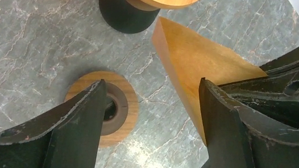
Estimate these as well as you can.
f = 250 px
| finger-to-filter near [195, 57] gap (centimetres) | 3 |
